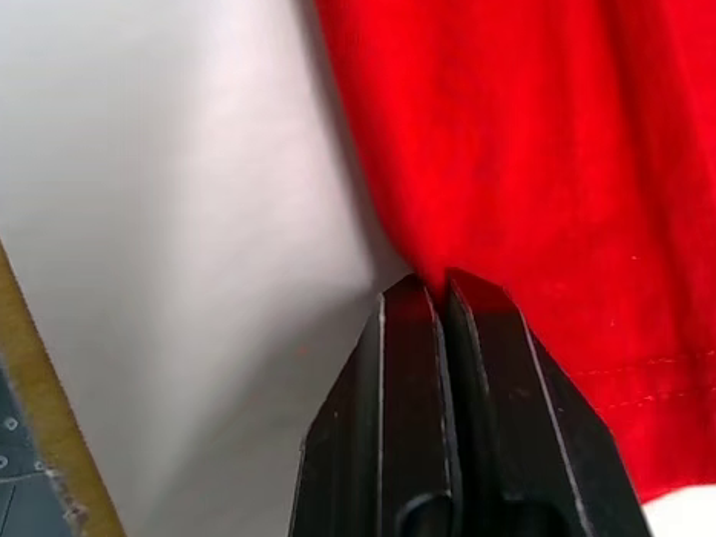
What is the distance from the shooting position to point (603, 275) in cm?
10.2

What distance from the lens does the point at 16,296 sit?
0.291 feet

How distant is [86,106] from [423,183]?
0.052 meters

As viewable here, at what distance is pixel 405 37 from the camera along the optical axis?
96 millimetres

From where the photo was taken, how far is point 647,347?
0.333 feet

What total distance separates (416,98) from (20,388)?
72 mm

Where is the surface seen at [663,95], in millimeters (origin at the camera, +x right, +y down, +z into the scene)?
(56, -32, 105)

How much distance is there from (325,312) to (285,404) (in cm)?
1.5

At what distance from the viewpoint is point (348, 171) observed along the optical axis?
0.097 m

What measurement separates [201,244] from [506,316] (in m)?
0.046

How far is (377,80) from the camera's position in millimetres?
94

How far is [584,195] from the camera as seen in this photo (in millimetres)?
103

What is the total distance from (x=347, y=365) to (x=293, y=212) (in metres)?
0.031

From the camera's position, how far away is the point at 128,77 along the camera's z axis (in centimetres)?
9.3

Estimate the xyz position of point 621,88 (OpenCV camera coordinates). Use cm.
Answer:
(4.9, -3.3, 10.5)

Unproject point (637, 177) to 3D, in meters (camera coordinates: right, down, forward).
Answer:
(0.051, -0.016, 0.105)

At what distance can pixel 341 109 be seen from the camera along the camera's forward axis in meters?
0.097

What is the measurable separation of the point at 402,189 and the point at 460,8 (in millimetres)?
34
